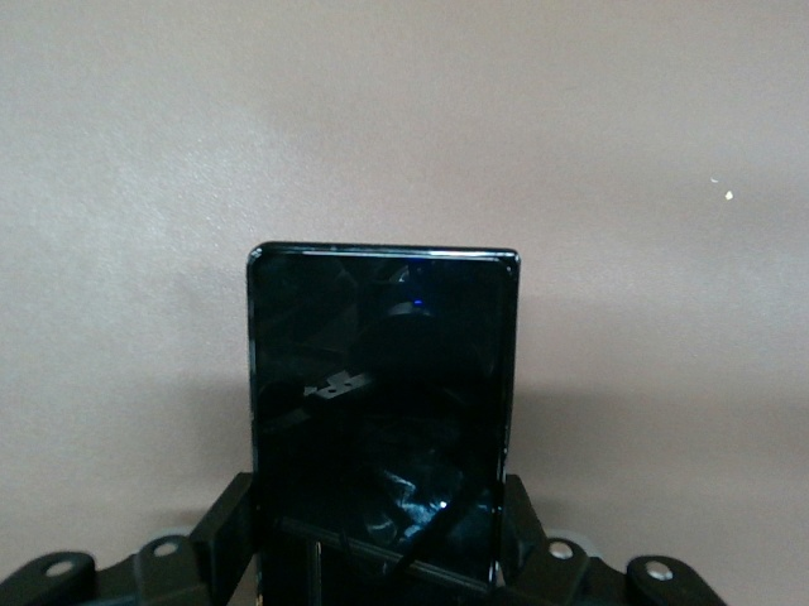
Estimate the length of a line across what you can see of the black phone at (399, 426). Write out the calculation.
Physical size ≈ 6.8 cm
Edge pixels: (253, 422), (509, 429)
Size in the image = sqrt((509 - 253)^2 + (429 - 422)^2) = 256 px
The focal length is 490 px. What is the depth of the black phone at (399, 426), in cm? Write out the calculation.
Depth = focal length * physical size / size in the image = 490 * 6.8 / 256 = 13.0 cm
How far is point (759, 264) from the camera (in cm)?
20.0
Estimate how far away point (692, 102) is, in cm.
19.5
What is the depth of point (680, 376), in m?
0.192
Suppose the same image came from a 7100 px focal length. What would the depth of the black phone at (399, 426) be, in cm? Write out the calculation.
Depth = focal length * physical size / size in the image = 7100 * 6.8 / 256 = 188.6 cm
